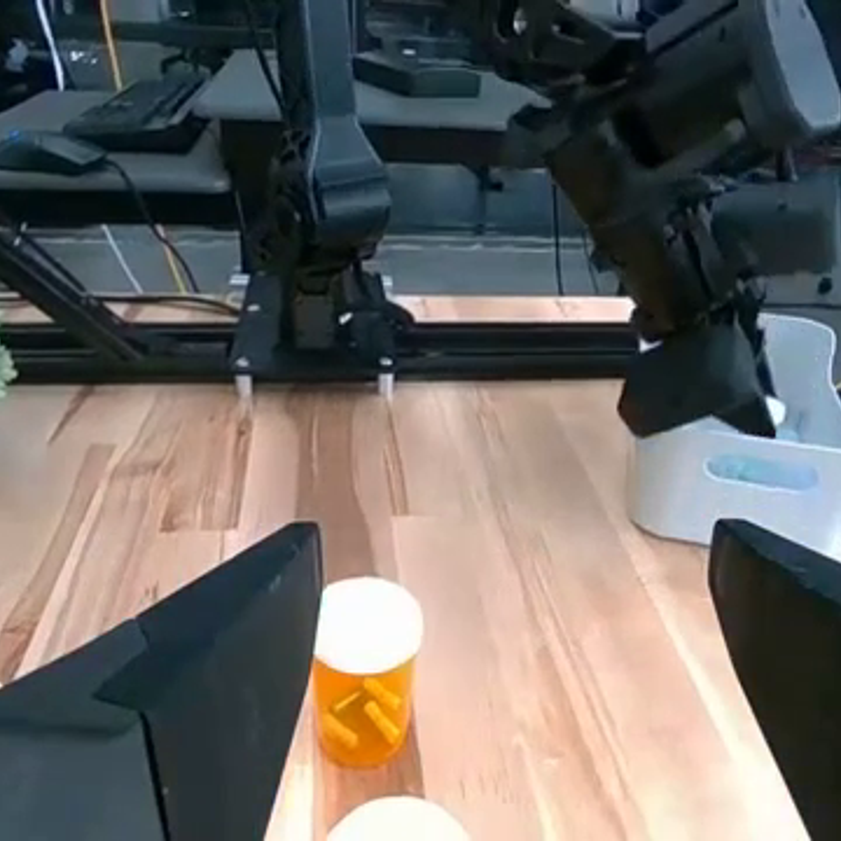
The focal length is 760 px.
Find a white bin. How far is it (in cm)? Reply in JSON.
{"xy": [755, 470], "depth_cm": 41.3}
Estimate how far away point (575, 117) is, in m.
0.368
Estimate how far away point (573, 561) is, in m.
0.431
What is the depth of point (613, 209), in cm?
38.0
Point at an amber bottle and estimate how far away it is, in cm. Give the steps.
Location: (365, 680)
Opposite edges: (350, 763), (378, 579)
Apparent span = √((378 - 350)² + (763 - 579)²) = 186 px
Real span ≈ 7.5 cm
Distance from the camera = focal length × real span / apparent span = 760 × 7.5 / 186 = 30.6 cm
